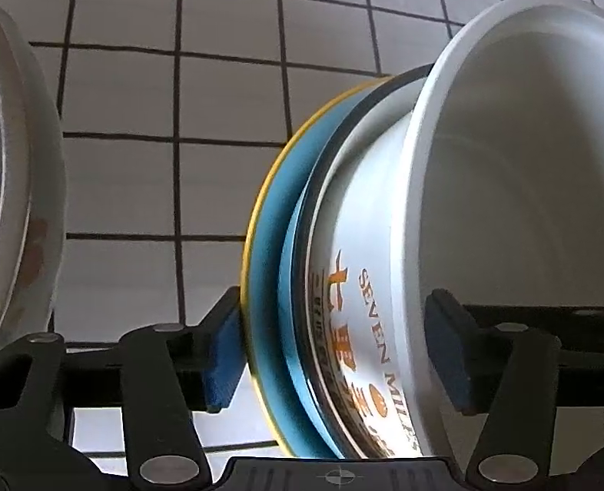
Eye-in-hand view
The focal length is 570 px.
Operator: Checking: how far is the spot at pixel (214, 151) from my camera right now?
Robot: roughly 22.8 cm
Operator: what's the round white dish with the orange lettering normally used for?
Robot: It's normally used for holding or serving food.
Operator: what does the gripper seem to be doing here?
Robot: Gripping or picking up nested dishes
Operator: Let me know the depth of the white bowl at (558, 148).
Robot: roughly 16.9 cm
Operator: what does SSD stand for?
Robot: Solid-state drive
Operator: Say how far the spot at pixel (455, 14) is from the white bowl at (558, 148).
Robot: roughly 16.0 cm
Operator: Which is nearer in depth, the spot at pixel (572, 55) or the spot at pixel (231, 18)?
Robot: the spot at pixel (572, 55)
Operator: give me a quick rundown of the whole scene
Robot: A black two-fingered gripper is around a nested group of round dishes on a white tiled surface with dark grout lines. The dishes include a white one with orange lettering, one with a dark rim and a blue one with a yellow rim. Part of another pale dish with brownish markings shows at the left edge.
